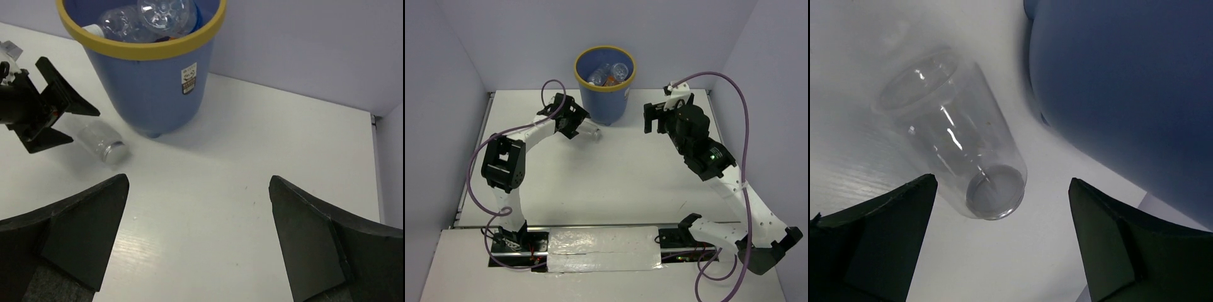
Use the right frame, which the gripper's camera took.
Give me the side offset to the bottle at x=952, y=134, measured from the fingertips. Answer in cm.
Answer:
4.4 centimeters to the left.
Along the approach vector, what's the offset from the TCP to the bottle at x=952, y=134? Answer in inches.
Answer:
Roughly 2.4 inches.
